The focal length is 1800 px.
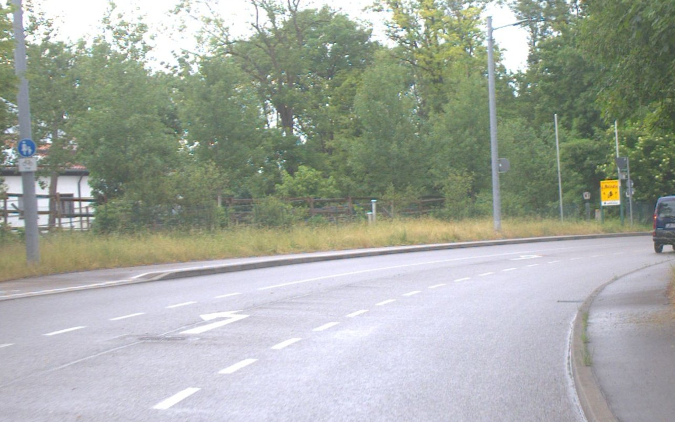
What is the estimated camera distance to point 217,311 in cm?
2542

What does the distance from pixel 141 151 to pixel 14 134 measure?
13.6 metres

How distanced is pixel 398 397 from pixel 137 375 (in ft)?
8.81

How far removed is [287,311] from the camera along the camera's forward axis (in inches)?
1006

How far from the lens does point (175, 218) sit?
57.5 m

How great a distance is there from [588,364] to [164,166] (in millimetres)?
42276

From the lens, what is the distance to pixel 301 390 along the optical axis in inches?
591

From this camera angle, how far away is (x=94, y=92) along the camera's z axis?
170 feet

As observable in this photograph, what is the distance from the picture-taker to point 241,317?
78.9 feet

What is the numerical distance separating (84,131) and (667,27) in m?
35.4

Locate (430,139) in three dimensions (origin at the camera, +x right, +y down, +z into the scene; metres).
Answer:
(4.09, -3.13, 79.42)

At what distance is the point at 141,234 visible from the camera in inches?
2025

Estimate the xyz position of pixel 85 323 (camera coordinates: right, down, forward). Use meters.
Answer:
(-3.20, 1.42, 22.85)

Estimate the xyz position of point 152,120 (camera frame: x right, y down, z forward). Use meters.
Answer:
(-5.90, -2.86, 57.49)

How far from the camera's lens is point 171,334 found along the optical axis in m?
21.1

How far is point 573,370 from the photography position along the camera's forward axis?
17.2 m

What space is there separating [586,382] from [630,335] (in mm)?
4032
